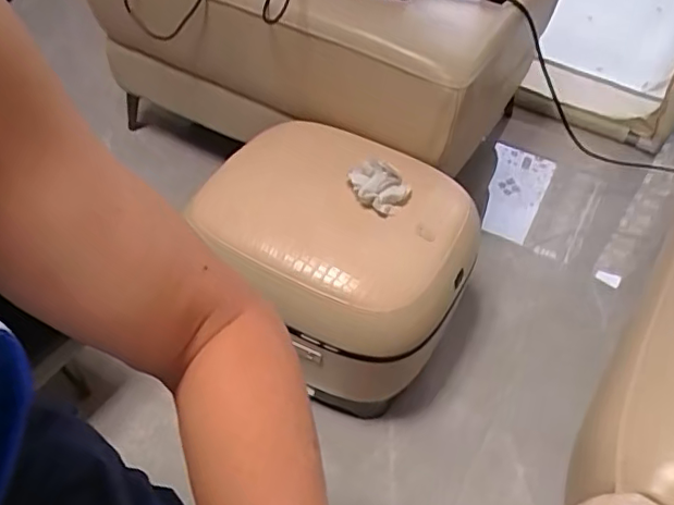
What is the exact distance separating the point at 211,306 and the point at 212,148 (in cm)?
99.8

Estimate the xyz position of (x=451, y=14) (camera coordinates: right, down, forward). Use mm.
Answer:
(188, -392, 1015)

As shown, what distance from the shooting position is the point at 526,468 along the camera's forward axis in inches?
37.50

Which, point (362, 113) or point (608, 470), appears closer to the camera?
point (608, 470)

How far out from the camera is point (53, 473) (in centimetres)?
43.4

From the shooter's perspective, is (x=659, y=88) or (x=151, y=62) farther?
(x=659, y=88)

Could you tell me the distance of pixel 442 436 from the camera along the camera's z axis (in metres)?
0.984

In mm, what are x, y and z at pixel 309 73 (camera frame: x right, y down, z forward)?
(-44, -290, 997)

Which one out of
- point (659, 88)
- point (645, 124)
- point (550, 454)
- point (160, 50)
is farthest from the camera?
point (659, 88)

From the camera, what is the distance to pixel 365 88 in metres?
0.973

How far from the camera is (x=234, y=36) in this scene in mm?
1004

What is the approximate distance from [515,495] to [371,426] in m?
0.239

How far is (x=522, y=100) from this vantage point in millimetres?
1583

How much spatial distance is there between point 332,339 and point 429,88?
0.391 m

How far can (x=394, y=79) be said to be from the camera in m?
0.924

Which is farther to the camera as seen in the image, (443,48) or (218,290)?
(443,48)

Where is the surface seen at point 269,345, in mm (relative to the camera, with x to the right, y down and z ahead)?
(-38, 52, 345)

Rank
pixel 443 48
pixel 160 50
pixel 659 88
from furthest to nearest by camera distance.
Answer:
pixel 659 88
pixel 160 50
pixel 443 48

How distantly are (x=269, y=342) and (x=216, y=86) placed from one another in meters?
0.917

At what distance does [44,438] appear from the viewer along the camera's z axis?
0.457m

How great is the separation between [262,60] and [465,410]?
0.668 metres

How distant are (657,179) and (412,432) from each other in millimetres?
805

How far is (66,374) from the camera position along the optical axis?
90.4 centimetres
